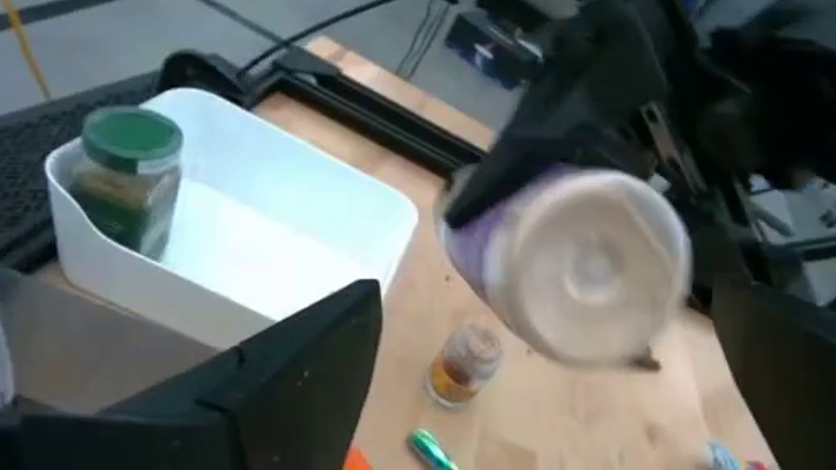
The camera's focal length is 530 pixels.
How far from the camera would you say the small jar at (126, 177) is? From the viewpoint of this photo, the small jar at (126, 177) is 27.5 cm away.
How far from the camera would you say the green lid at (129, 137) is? From the viewpoint of this photo, the green lid at (129, 137) is 27.7 cm away.
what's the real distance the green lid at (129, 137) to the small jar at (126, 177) The green lid at (129, 137) and the small jar at (126, 177) are 2.1 cm apart.
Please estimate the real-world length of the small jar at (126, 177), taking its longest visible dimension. Physically, the small jar at (126, 177) is about 7.5 cm in length.
